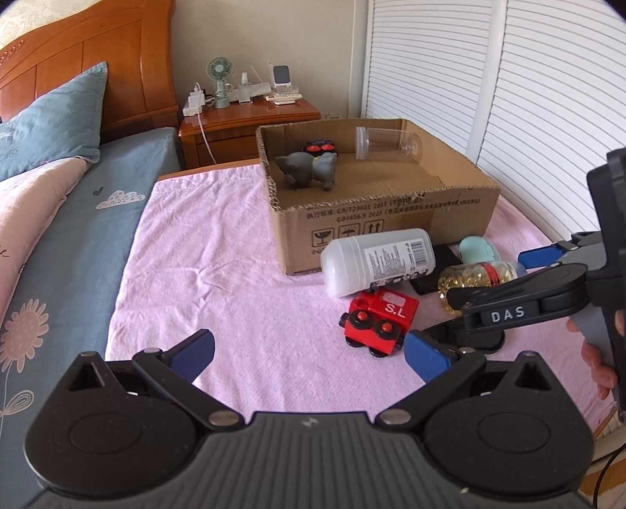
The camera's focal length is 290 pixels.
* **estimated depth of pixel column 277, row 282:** 27.2 centimeters
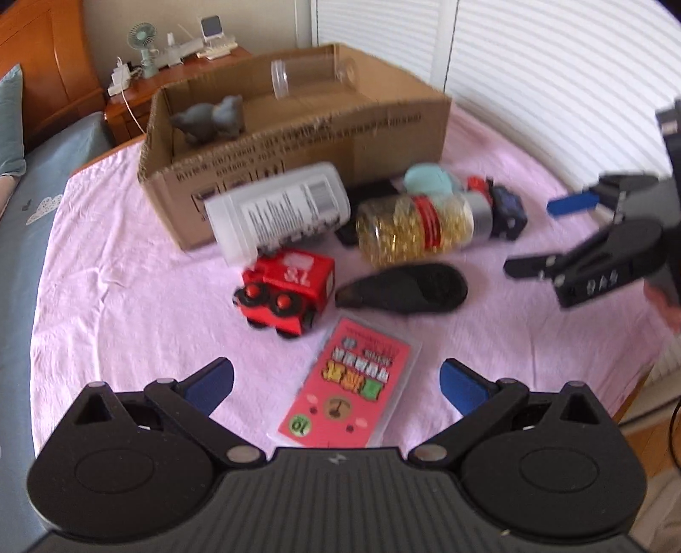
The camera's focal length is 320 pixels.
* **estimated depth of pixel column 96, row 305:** 20.4 centimeters
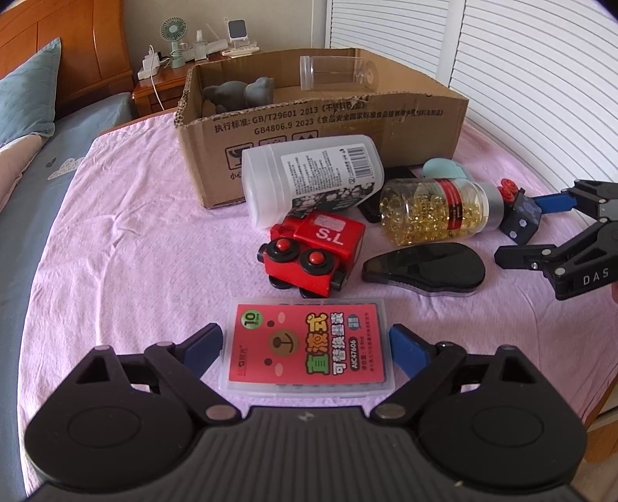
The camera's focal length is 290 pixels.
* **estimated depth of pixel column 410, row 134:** 21.7 centimeters
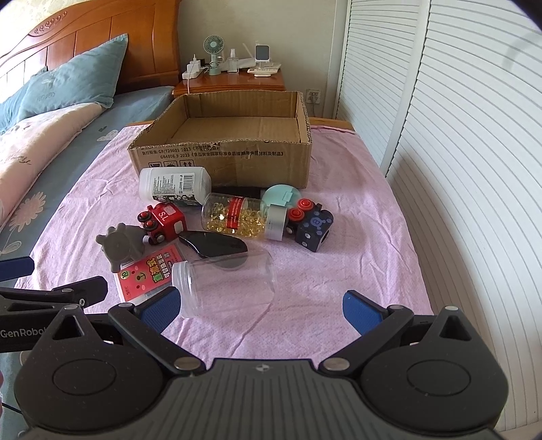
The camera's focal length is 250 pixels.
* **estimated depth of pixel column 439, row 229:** 44.6 centimeters
